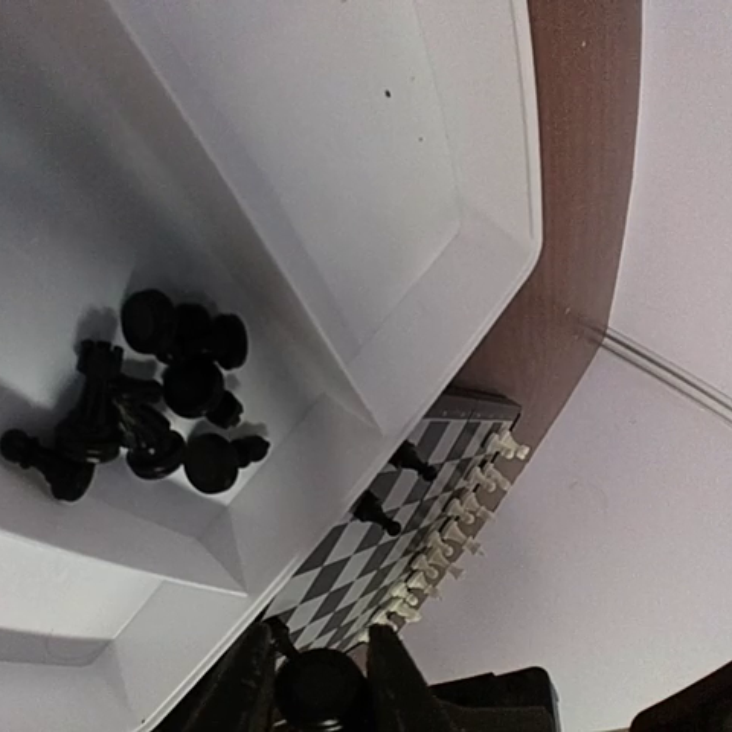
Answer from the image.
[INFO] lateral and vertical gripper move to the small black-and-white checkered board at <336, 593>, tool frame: Right by 10 mm and down by 169 mm.
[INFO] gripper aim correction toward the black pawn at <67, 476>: Left by 64 mm and up by 17 mm.
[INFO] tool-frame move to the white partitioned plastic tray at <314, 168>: Left by 3 mm, up by 86 mm and forward by 93 mm.
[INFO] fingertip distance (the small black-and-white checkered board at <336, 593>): 240 mm.
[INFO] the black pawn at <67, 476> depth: 118 mm.
